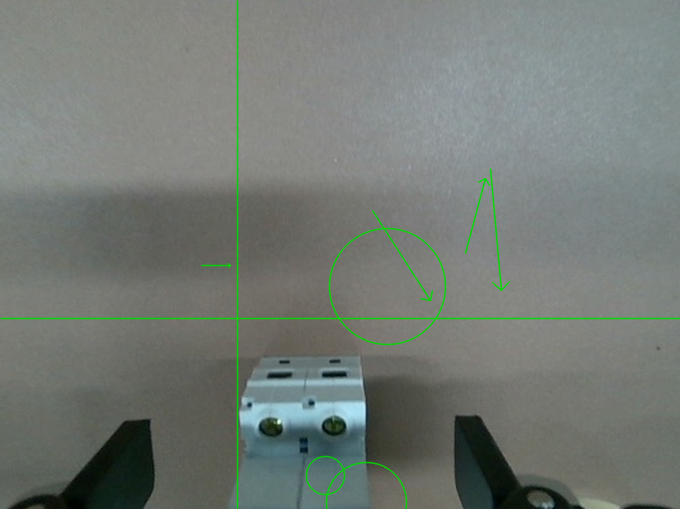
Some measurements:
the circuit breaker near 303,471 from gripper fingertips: 2.4 cm.
